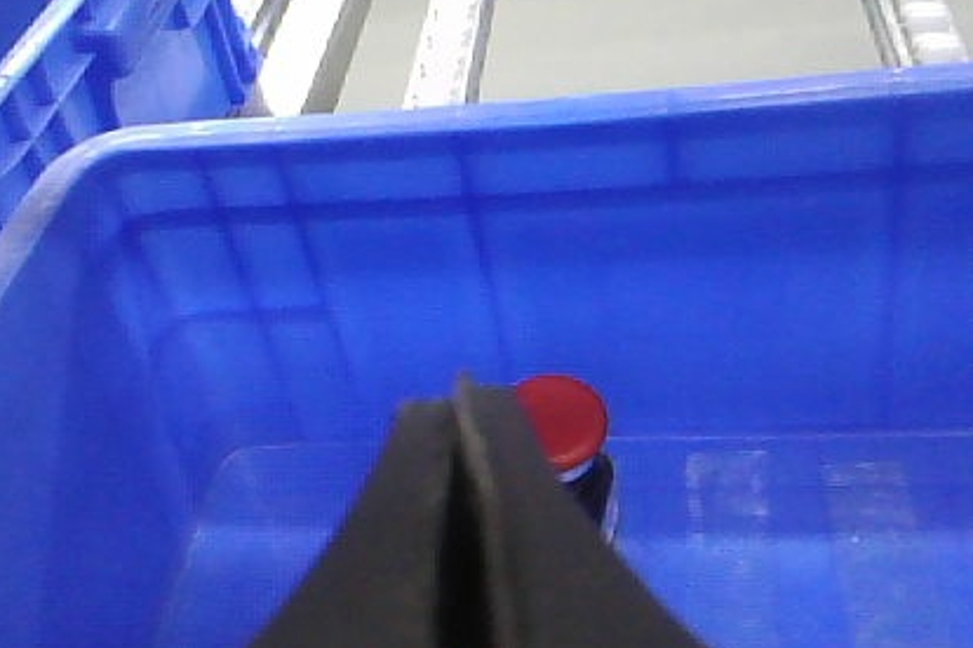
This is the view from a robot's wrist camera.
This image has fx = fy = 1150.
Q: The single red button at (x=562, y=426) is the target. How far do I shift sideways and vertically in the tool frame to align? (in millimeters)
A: 37 to the right, 143 down
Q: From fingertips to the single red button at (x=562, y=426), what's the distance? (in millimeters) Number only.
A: 273
